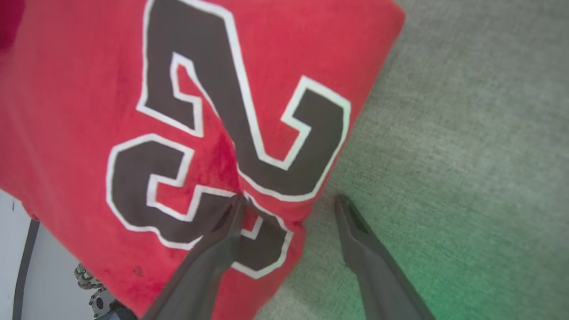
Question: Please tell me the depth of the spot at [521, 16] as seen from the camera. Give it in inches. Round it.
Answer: approx. 3in

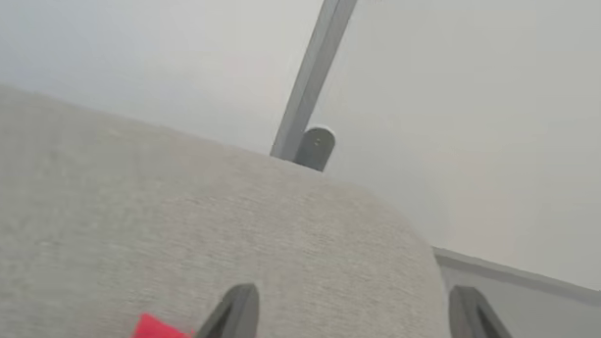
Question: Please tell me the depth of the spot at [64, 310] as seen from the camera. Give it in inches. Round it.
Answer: approx. 10in

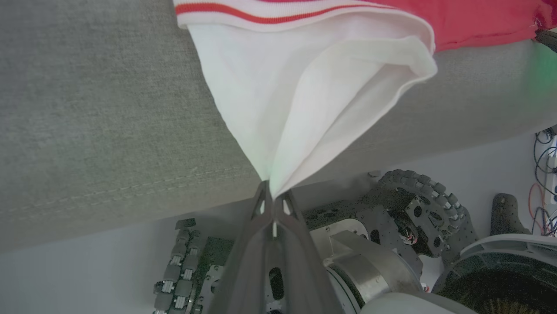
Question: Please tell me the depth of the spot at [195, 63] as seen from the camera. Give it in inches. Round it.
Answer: approx. 5in

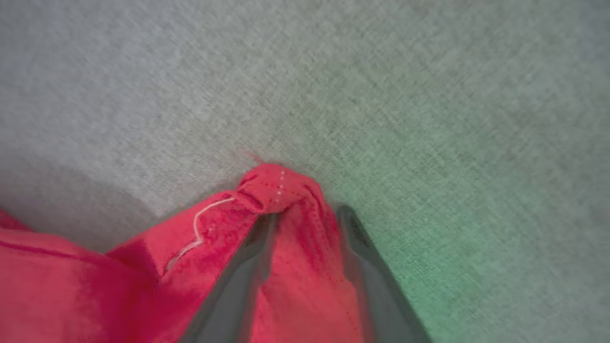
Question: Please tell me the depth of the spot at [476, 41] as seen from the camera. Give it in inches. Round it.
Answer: approx. 3in

